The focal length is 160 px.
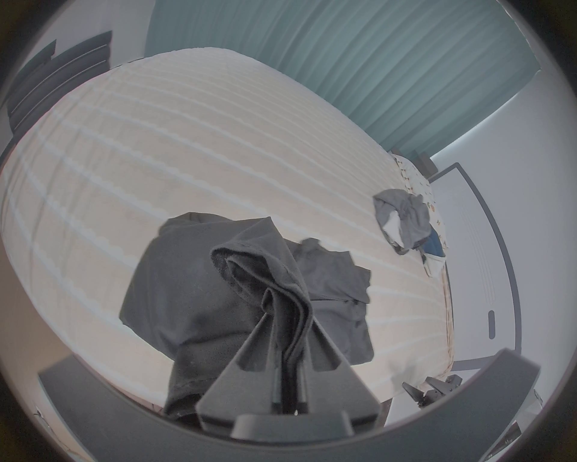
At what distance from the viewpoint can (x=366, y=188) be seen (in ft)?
1.72

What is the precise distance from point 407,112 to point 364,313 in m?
1.65

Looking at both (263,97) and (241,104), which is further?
(263,97)

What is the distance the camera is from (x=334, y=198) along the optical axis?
1.287 feet

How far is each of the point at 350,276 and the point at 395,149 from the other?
1668 millimetres

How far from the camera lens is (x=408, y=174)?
0.91 meters

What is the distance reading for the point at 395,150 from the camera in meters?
1.28

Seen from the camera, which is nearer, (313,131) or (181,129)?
(181,129)

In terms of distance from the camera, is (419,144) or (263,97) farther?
(419,144)

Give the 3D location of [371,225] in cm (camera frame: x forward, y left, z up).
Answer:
(44.0, -25.6, 1.7)

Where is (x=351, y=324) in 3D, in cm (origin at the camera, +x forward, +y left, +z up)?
(25.2, -11.9, -17.3)

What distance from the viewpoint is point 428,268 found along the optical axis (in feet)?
1.81

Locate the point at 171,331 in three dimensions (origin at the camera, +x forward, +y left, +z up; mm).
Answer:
(131, 131, -113)

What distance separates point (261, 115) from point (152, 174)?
1.155 ft

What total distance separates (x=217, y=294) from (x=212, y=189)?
16.8 cm

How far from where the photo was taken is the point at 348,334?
0.24 m

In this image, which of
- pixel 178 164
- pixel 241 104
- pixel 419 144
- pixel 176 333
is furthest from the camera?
pixel 419 144

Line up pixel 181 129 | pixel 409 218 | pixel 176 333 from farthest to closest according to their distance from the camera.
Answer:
pixel 409 218
pixel 181 129
pixel 176 333

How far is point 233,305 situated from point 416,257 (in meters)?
0.73

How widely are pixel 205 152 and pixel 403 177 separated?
3.982ft

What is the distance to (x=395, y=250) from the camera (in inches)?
18.24

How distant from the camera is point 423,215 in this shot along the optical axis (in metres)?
0.43

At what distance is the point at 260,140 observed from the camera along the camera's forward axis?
34.8 cm
